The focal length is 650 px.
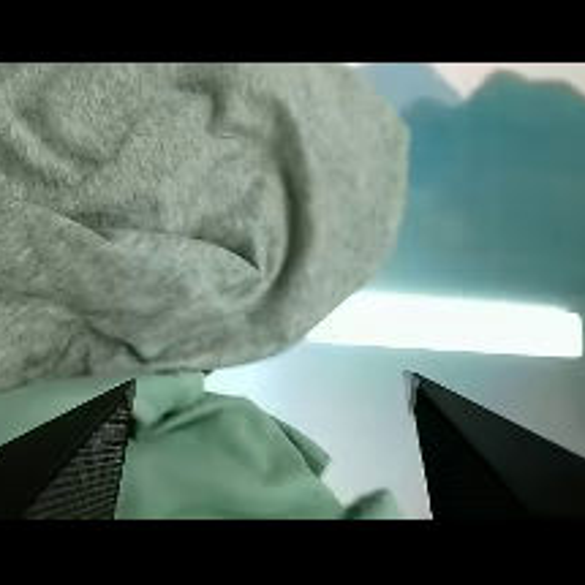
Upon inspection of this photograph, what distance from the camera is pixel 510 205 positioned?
0.359 metres

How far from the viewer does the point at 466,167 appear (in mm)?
357

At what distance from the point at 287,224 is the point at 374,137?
0.062m

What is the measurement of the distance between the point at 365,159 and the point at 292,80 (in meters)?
0.052

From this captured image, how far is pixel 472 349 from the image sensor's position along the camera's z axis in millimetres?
341

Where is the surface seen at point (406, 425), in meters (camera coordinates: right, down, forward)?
(0.057, 0.066, 0.326)

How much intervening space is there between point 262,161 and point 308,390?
11.3 centimetres

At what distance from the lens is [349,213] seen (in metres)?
0.319

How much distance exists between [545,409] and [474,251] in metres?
0.090

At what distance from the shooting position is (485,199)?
35.6 cm

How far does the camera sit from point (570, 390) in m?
0.347

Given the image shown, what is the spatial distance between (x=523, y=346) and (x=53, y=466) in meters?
0.284

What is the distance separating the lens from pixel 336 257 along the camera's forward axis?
1.037 feet

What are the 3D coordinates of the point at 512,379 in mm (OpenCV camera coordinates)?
(114, 45, 342)

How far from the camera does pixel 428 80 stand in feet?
1.186

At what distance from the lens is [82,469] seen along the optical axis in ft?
0.420

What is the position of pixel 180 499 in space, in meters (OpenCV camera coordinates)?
(-0.050, 0.093, 0.290)

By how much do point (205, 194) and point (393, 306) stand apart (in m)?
0.110
